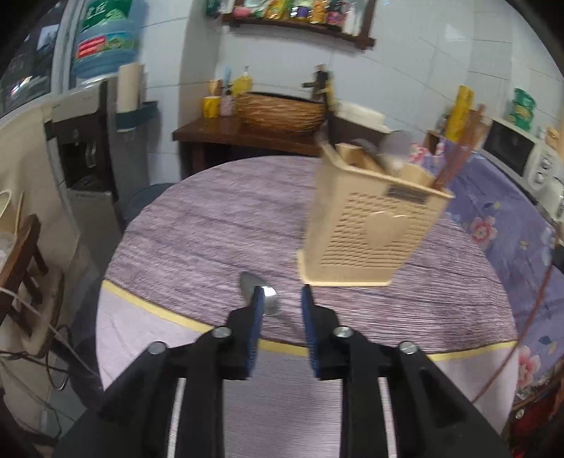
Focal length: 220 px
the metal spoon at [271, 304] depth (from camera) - 21.4 cm
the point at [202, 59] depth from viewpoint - 66.9 cm
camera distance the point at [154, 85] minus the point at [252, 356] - 50.3 cm
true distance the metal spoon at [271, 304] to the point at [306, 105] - 69.2 cm
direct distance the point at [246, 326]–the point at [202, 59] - 106.8 cm
